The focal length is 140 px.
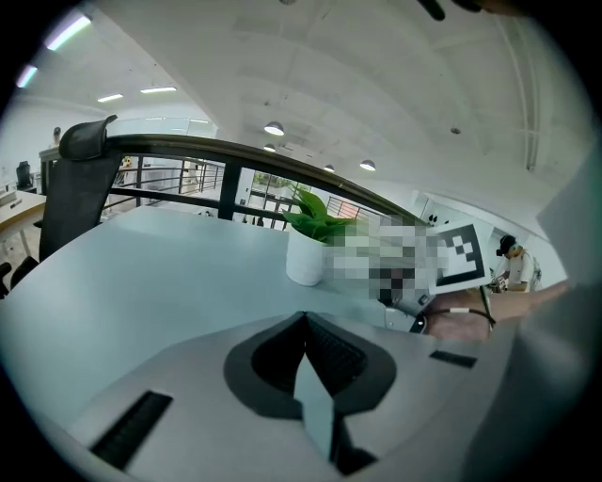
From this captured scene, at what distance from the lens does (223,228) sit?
380mm

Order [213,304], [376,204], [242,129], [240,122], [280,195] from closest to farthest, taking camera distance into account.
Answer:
1. [213,304]
2. [376,204]
3. [240,122]
4. [242,129]
5. [280,195]

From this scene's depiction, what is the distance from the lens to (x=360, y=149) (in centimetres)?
474.6

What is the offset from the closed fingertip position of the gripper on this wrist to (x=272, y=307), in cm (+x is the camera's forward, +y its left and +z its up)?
(8.8, 5.0, -4.2)

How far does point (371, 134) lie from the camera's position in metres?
3.640

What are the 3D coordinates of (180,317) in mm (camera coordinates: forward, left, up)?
(129, 147, -91)

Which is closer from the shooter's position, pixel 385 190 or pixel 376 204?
pixel 376 204

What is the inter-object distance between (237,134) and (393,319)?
7417 millimetres

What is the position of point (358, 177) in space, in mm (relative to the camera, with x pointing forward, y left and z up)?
(5715, -2568, 2914)

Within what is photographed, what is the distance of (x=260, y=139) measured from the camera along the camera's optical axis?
571.7 centimetres

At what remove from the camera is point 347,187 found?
581mm

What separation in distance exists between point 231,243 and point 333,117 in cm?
511.3

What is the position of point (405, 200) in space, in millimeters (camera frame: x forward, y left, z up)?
(3936, -3442, 1413)

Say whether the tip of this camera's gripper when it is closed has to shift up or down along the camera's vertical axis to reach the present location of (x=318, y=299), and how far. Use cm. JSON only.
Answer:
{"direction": "down", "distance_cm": 4.7}

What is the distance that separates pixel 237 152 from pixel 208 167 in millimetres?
4469

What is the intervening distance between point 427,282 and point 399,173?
18.210 ft

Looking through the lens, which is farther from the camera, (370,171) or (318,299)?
(370,171)

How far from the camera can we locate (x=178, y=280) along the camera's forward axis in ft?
0.570

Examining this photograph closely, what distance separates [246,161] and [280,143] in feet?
21.427

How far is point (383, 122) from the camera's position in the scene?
289.4 centimetres

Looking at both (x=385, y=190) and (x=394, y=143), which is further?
(x=385, y=190)

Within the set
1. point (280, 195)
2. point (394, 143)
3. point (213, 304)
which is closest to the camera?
point (213, 304)

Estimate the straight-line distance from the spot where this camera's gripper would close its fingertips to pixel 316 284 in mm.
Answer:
170

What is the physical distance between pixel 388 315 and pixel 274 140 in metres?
7.243

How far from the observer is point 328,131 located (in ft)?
14.074

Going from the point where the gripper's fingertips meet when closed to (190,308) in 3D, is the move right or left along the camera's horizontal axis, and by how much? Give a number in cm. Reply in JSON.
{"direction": "left", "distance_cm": 15.1}

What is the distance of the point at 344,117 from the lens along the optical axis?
329.2 centimetres
